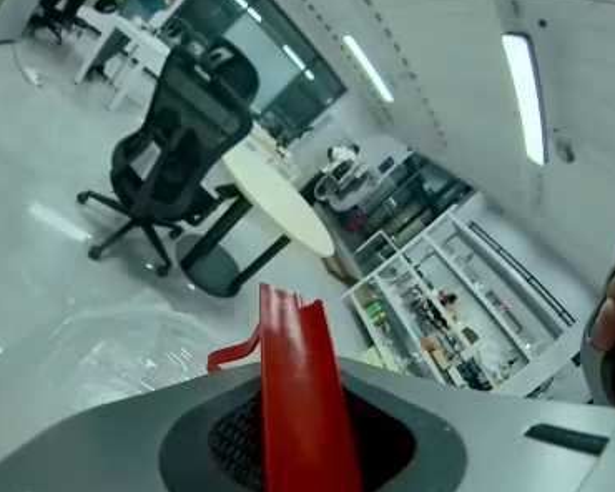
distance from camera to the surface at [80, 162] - 4.3 ft.
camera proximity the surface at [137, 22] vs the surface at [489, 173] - The surface at [137, 22].
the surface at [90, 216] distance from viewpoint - 3.8 ft.
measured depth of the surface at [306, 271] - 10.8 ft.
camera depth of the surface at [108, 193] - 4.5 ft.
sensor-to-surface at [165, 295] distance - 4.2 ft.
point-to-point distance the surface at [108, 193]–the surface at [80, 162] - 1.1 ft.
